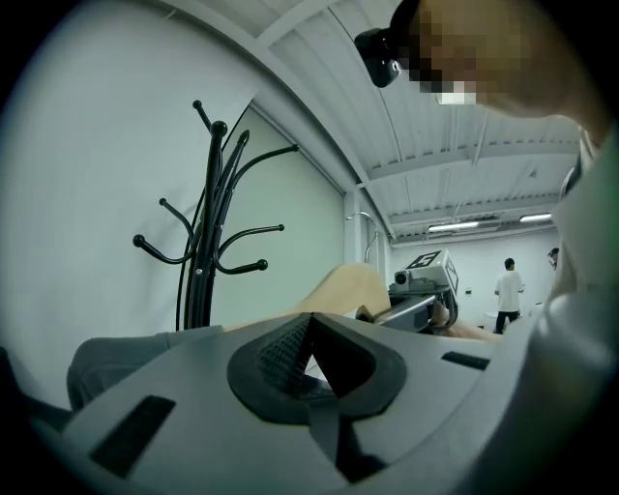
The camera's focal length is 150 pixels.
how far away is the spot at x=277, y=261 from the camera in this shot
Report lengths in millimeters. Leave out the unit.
912
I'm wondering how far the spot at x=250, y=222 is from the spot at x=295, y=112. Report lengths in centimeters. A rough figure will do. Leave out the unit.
100
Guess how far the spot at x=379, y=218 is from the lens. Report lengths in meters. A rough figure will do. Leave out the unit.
2.78
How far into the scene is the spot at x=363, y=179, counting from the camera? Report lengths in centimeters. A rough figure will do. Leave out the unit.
180
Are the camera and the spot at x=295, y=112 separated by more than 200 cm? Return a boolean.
False
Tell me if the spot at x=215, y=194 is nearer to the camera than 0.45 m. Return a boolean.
True
